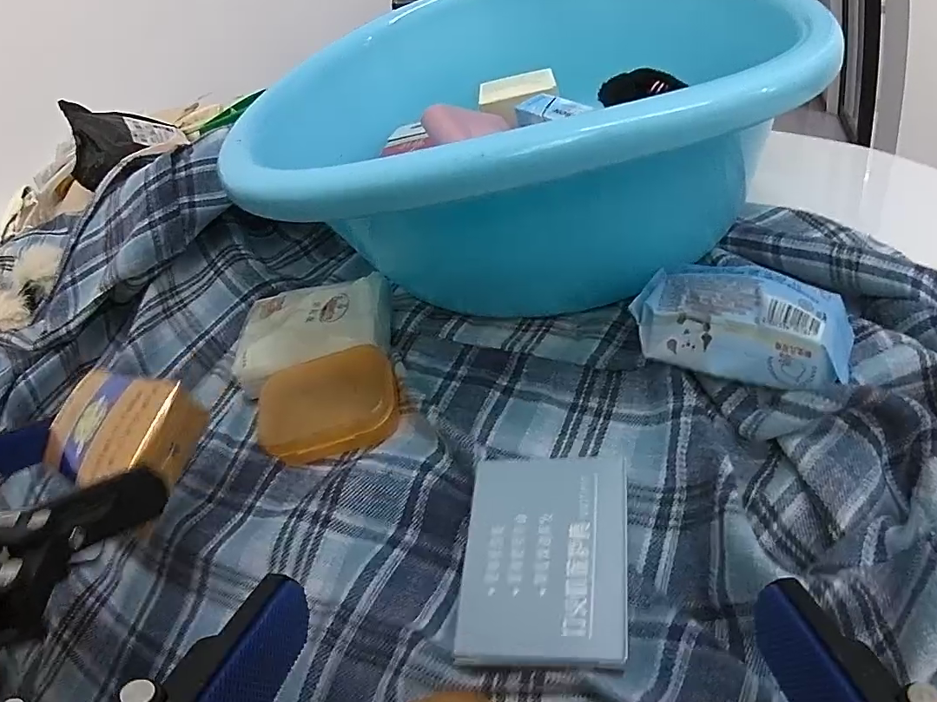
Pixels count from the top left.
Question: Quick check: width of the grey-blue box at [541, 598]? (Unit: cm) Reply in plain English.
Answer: The grey-blue box at [541, 598] is approximately 4.5 centimetres in width.

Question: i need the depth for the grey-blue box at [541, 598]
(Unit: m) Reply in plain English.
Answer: The grey-blue box at [541, 598] sits 0.137 metres from the camera.

